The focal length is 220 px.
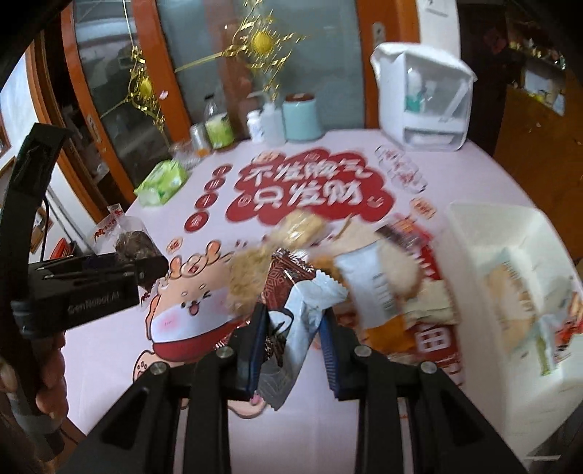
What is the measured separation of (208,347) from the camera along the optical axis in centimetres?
24.5

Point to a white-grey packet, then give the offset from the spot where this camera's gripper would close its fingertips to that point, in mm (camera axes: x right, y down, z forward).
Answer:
(306, 303), offset (6, -10, -17)

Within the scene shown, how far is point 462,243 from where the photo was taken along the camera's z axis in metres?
0.191

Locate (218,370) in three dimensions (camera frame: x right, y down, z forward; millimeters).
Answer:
(-26, 41, 66)

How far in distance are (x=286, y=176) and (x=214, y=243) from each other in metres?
0.217

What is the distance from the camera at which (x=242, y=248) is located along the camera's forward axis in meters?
0.345

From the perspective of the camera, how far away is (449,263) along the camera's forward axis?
23.0cm

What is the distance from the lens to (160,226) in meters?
0.427

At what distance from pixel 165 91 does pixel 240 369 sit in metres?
0.821

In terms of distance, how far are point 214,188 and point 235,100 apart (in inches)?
13.92

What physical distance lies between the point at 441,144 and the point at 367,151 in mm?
235

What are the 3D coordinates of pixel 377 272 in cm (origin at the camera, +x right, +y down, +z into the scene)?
(8.6, 2.1, 21.4)

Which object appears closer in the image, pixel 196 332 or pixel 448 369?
pixel 448 369

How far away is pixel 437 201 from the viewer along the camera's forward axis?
0.356 metres

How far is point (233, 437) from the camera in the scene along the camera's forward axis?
0.561ft

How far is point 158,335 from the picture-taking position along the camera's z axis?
0.262 metres

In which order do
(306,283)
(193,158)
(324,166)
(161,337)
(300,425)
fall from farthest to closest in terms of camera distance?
(193,158) > (324,166) > (161,337) > (300,425) > (306,283)

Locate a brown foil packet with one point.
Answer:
(284, 274)

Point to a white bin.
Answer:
(466, 233)

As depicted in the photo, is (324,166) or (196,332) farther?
(324,166)
